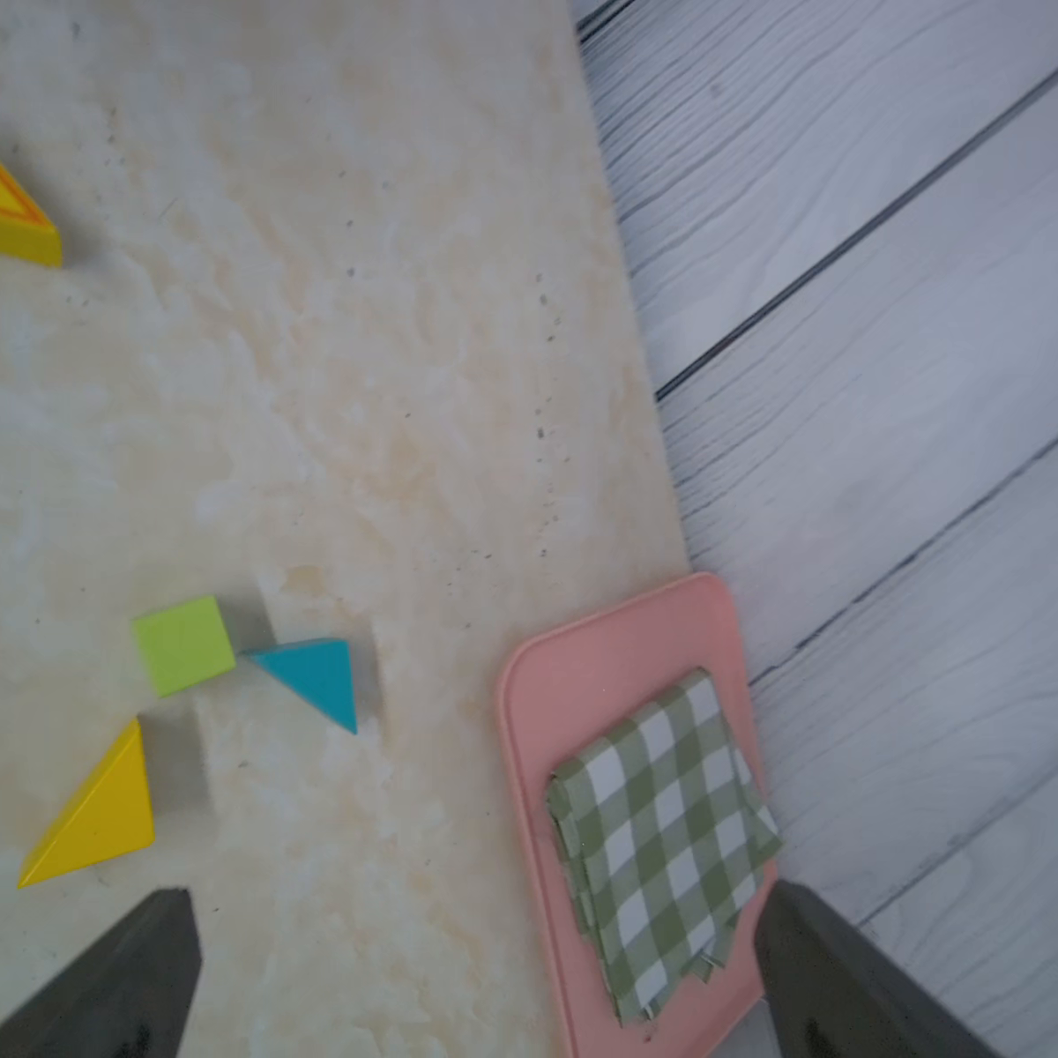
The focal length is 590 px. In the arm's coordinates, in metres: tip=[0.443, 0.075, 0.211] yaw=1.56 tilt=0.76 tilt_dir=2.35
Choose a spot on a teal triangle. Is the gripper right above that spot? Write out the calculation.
Teal triangle: pixel (310, 666)
Going straight down, the gripper lands at: (238, 702)
Gap right in the picture ≈ 0.024 m
Gap up in the picture ≈ 0.015 m
Picture right, in the arm's axes = (cos(yaw), sin(yaw)) = (cos(1.56), sin(1.56)) = (0.011, 1.000)
Picture up, in the arm's axes = (-sin(yaw), cos(yaw)) = (-1.000, 0.011)
Move = gap right * picture right + gap up * picture up = 0.024 * (0.011, 1.000) + 0.015 * (-1.000, 0.011) = (-0.015, 0.024) m
Goal = tip + move = (0.443, 0.075) + (-0.015, 0.024) = (0.428, 0.099) m
Distance to move = sqrt((-0.015)^2 + 0.024^2) = 0.028 m
Lined up (within 0.02 m)? 0.028 >= 0.02, so no
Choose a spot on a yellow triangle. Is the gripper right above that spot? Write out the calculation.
Yellow triangle: pixel (104, 824)
Going straight down, the gripper lands at: (238, 702)
Gap right in the picture ≈ -0.050 m
Gap up in the picture ≈ -0.032 m
Picture right, in the arm's axes = (cos(yaw), sin(yaw)) = (cos(1.56), sin(1.56)) = (0.011, 1.000)
Picture up, in the arm's axes = (-sin(yaw), cos(yaw)) = (-1.000, 0.011)
Move = gap right * picture right + gap up * picture up = -0.050 * (0.011, 1.000) + (-0.032) * (-1.000, 0.011) = (0.031, -0.050) m
Goal = tip + move = (0.443, 0.075) + (0.031, -0.050) = (0.474, 0.025) m
Distance to move = sqrt(0.031^2 + (-0.050)^2) = 0.059 m
Lined up (within 0.02 m)? 0.059 >= 0.02, so no
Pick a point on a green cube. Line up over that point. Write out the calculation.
Green cube: pixel (181, 637)
Going straight down, the gripper lands at: (238, 702)
Gap right in the picture ≈ -0.026 m
Gap up in the picture ≈ 0.030 m
Picture right, in the arm's axes = (cos(yaw), sin(yaw)) = (cos(1.56), sin(1.56)) = (0.011, 1.000)
Picture up, in the arm's axes = (-sin(yaw), cos(yaw)) = (-1.000, 0.011)
Move = gap right * picture right + gap up * picture up = -0.026 * (0.011, 1.000) + 0.030 * (-1.000, 0.011) = (-0.030, -0.026) m
Goal = tip + move = (0.443, 0.075) + (-0.030, -0.026) = (0.413, 0.049) m
Distance to move = sqrt((-0.030)^2 + (-0.026)^2) = 0.040 m
Lined up to begin with (within 0.02 m)? 0.040 >= 0.02, so no
